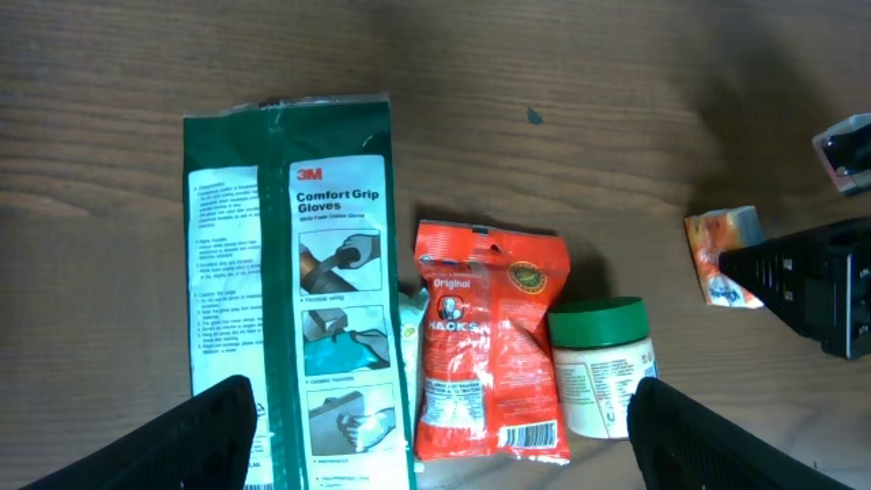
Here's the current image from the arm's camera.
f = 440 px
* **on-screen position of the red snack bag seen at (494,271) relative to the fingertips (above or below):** Above.
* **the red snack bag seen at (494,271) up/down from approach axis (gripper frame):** 7.6 cm down.
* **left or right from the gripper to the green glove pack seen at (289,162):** Left.
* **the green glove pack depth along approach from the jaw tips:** 20.5 cm.
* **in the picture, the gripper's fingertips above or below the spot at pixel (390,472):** Above.
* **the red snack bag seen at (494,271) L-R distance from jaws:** 3.8 cm to the right.
